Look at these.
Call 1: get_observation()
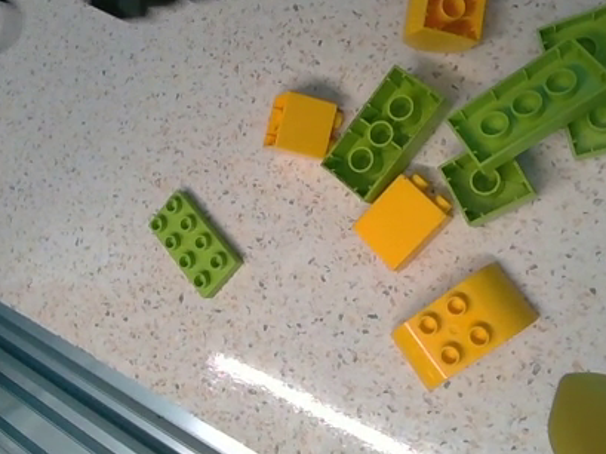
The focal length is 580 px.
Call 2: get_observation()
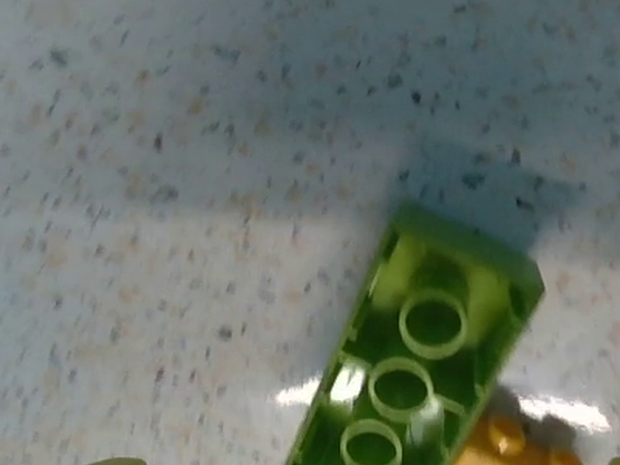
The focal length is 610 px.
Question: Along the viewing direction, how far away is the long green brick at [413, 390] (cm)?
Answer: About 12.1 centimeters.

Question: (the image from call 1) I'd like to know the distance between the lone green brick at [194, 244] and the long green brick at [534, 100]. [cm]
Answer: About 20.2 centimeters.

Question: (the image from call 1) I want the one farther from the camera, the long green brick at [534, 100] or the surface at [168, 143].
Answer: The surface at [168, 143].

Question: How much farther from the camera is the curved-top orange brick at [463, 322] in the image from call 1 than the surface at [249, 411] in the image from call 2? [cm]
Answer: 11.9 centimeters.

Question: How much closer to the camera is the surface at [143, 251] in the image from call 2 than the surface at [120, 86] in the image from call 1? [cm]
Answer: 24.6 centimeters.

